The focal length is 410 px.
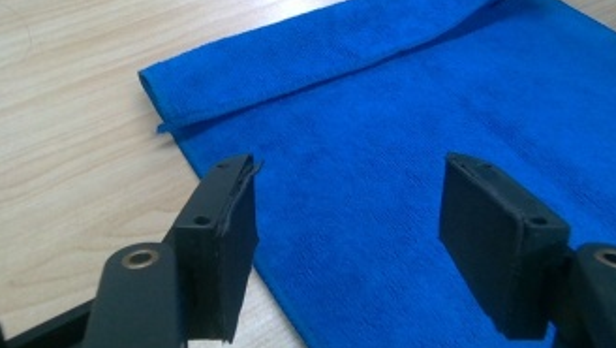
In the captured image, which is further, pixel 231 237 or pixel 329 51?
pixel 329 51

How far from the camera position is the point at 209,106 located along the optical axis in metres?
0.212

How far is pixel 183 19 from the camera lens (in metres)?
0.267

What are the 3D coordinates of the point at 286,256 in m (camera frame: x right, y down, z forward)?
(-0.009, 0.036, 0.179)

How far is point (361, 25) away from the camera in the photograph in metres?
0.258

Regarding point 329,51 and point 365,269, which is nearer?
point 365,269

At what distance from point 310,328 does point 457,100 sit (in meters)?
0.155

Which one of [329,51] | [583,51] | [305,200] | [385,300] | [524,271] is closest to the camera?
[524,271]

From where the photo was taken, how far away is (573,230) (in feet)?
0.637

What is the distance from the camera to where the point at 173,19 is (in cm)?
26.7

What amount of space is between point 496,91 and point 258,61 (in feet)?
0.474

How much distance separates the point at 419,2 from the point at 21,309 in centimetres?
27.7

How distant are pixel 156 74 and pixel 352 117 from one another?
0.107 metres

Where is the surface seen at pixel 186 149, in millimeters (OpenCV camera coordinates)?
(-62, -13, 206)

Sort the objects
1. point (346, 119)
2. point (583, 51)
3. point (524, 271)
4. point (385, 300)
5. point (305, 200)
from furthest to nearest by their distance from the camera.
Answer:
point (583, 51) > point (346, 119) > point (305, 200) > point (385, 300) > point (524, 271)

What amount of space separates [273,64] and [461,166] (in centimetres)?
16.4

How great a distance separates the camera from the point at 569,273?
0.226ft

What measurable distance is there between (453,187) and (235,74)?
16.0 cm

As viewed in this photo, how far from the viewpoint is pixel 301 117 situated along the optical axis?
0.223 m

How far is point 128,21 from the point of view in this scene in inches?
10.36

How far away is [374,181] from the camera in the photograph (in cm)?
20.3

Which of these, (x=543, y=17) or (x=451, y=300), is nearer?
(x=451, y=300)

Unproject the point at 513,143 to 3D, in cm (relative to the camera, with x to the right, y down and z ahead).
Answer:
(11.3, -1.7, 22.2)
